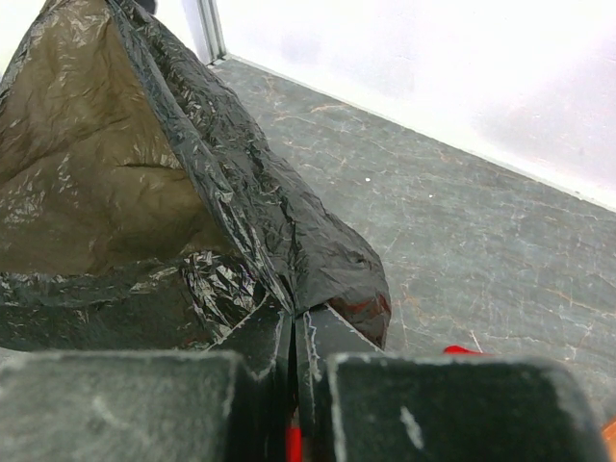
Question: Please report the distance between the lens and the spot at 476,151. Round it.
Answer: About 68 centimetres from the camera.

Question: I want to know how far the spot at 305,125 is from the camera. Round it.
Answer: Maybe 75 centimetres.

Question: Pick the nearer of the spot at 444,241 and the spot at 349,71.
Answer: The spot at 444,241 is nearer the lens.

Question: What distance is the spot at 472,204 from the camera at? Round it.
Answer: I'd say 61 centimetres.

